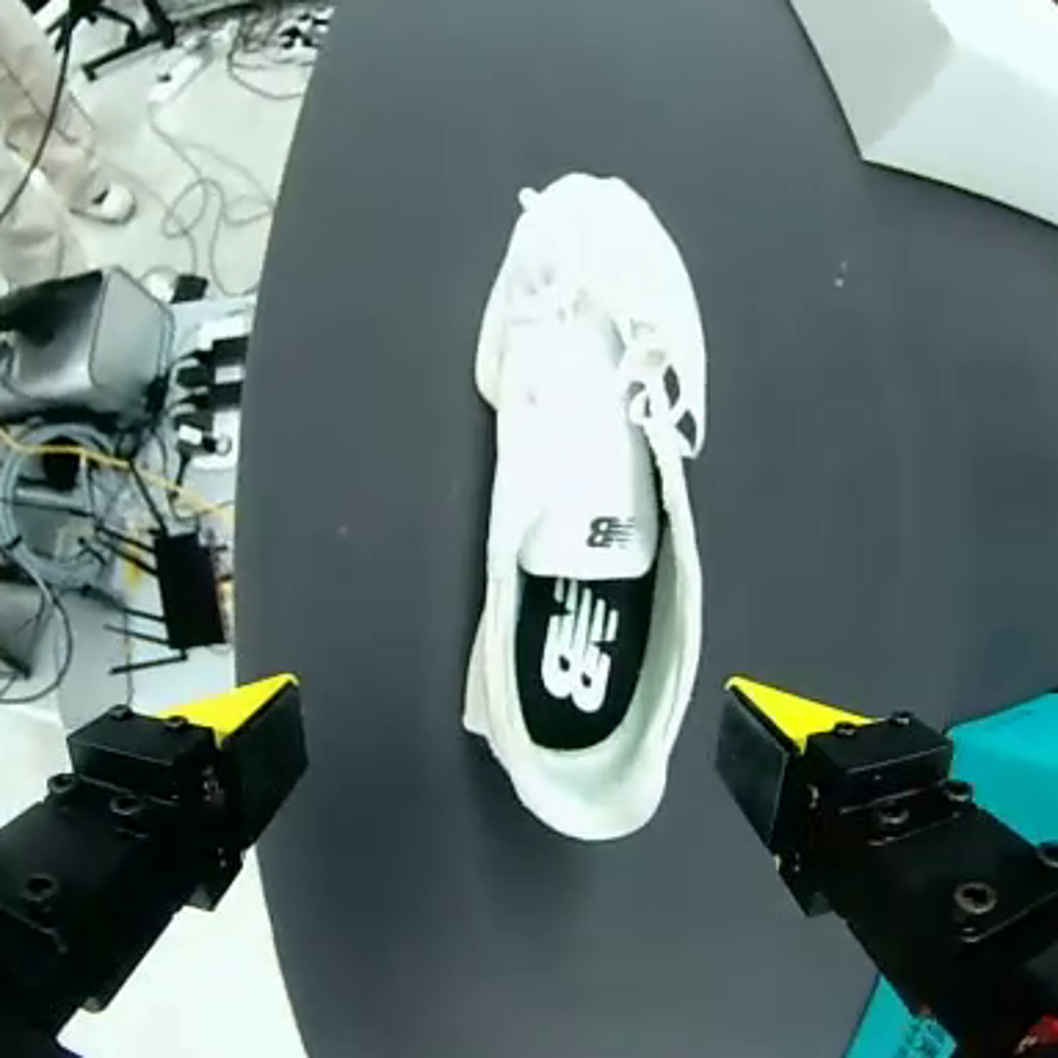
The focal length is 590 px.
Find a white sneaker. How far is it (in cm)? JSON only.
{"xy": [587, 357], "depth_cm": 21.5}
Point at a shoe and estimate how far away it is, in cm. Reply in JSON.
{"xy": [114, 203], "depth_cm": 108.8}
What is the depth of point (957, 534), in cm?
29.1
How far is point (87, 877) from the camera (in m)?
0.04
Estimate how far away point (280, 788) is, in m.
0.10
